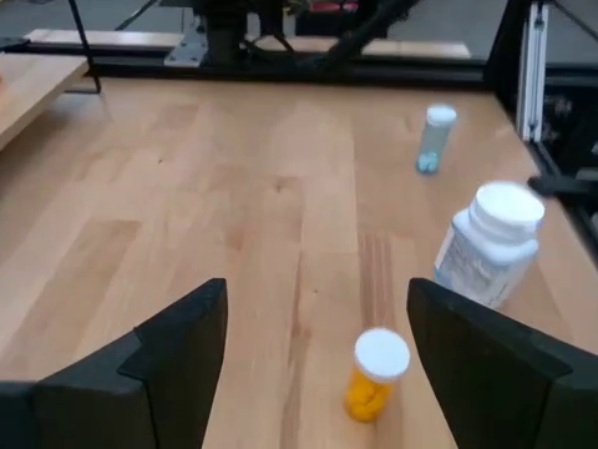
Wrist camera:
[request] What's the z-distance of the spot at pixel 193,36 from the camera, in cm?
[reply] 60.5 centimeters
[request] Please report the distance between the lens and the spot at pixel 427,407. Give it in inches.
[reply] 9.4 inches
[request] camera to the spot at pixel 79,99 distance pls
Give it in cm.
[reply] 50.5 centimeters
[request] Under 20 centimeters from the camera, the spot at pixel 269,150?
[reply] nope
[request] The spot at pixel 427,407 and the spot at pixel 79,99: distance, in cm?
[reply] 52.2 centimeters
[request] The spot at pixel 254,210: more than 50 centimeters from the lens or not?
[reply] nope
